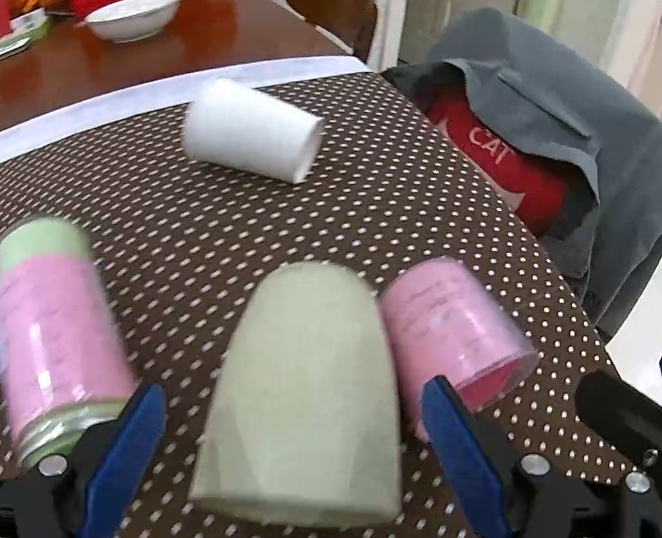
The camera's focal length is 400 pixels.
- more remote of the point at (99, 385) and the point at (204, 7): the point at (204, 7)
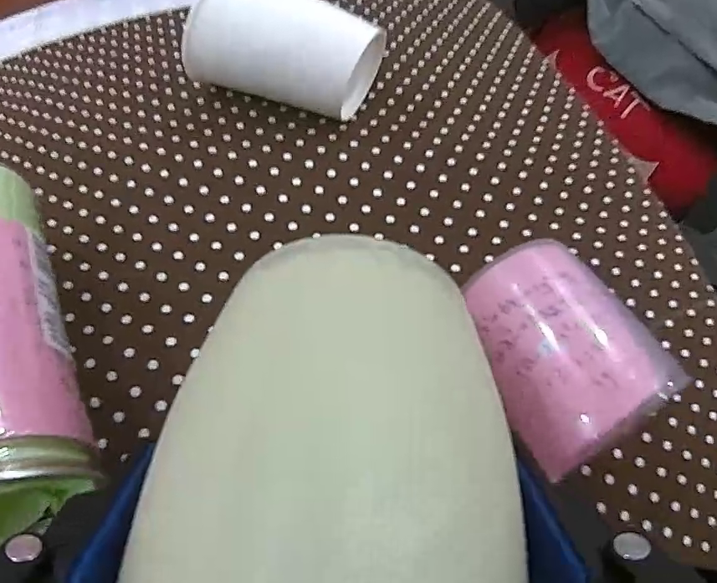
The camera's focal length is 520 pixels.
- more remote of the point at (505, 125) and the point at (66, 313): the point at (505, 125)
